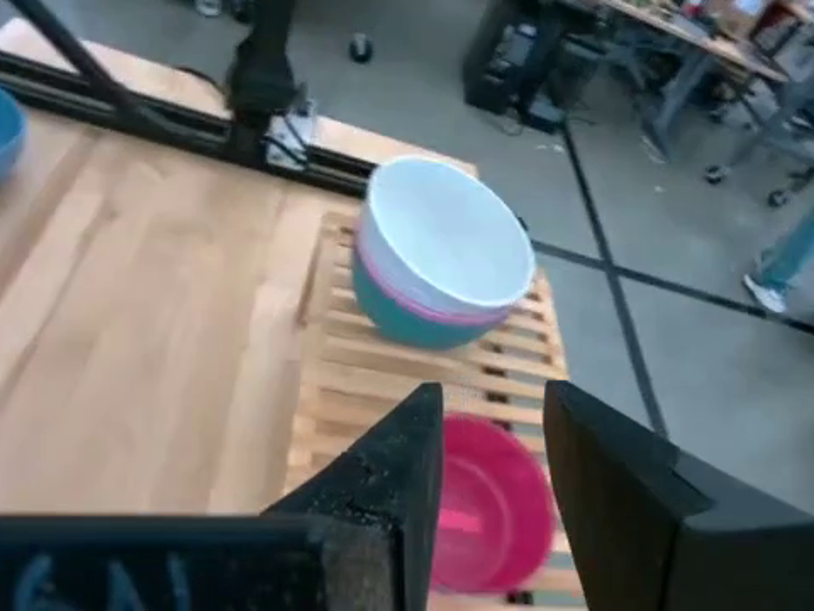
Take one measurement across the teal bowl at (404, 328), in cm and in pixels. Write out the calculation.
True size ≈ 10.4 cm
Opposite edges: (352, 284), (469, 342)
Size in pixels = sqrt((469 - 352)^2 + (342 - 284)^2) = 131 px
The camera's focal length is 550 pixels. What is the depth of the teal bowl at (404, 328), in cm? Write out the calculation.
Distance = focal length * true size / size in pixels = 550 * 10.4 / 131 = 43.7 cm
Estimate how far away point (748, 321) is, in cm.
273.8
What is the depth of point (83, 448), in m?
0.490
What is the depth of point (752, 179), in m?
3.934
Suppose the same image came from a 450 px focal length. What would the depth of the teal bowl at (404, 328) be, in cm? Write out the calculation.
Distance = focal length * true size / size in pixels = 450 * 10.4 / 131 = 35.7 cm
